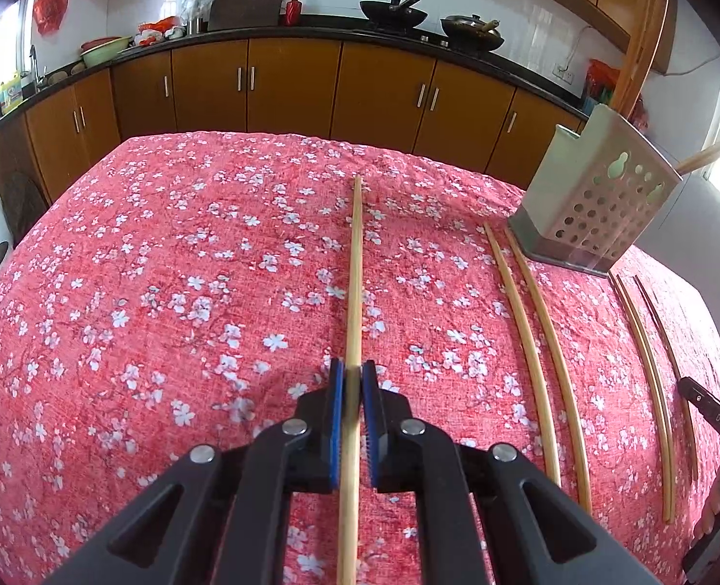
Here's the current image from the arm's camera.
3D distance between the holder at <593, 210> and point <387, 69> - 44.0 inches
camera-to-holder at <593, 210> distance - 6.9 inches
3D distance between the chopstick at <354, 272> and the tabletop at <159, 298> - 4.3 inches
